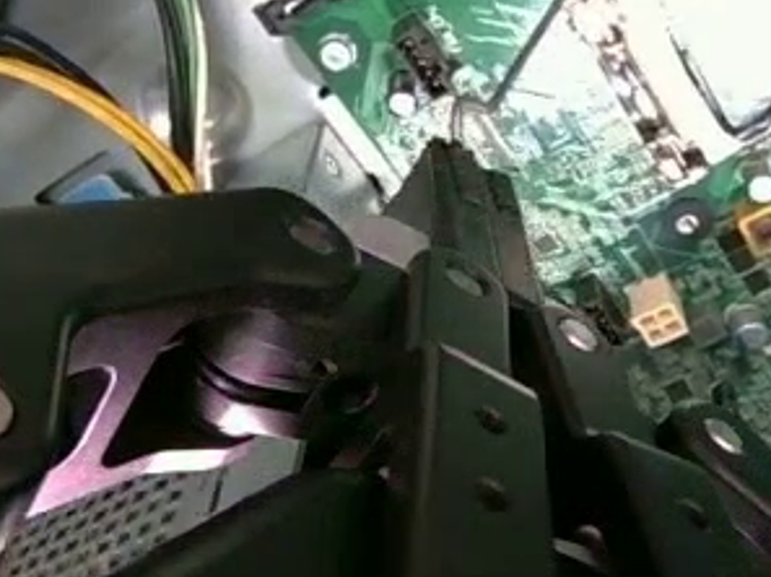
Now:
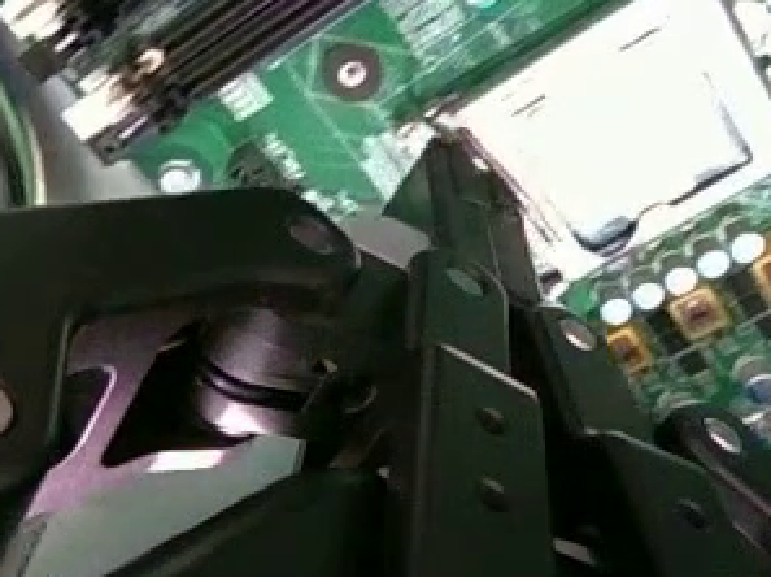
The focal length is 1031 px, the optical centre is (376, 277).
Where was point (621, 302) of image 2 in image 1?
[767, 180]
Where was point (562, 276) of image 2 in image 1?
[704, 159]
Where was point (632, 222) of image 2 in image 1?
out of view
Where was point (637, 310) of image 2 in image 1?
out of view
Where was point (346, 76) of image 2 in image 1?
out of view
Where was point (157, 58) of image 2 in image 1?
out of view
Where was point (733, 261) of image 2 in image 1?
out of view
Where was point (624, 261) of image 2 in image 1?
out of view
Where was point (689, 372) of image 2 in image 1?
out of view
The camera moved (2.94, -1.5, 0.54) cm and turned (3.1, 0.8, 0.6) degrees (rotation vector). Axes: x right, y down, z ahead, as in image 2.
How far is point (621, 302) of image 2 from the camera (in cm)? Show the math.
In image 1: (767, 180)
Lens distortion: small
With the camera's turn undone = (767, 180) rotated by (-3.1, -0.8, -0.6) degrees = (748, 232)
Parallax in x = 748 - 621 = 127 px
Pixels from centre = 748 - 376 = 372 px
Depth = (focal length * move right - pixels from centre * move ahead) / parallax = (1031 * 2.94 - 372 * 0.54) / 127 = (3031.14 - 200.88) / 127 = 2830.26 / 127 = 22.3 cm
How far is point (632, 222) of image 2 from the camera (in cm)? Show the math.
In image 1: out of view, so can't triangulate
Depth ≈ 20.7 cm
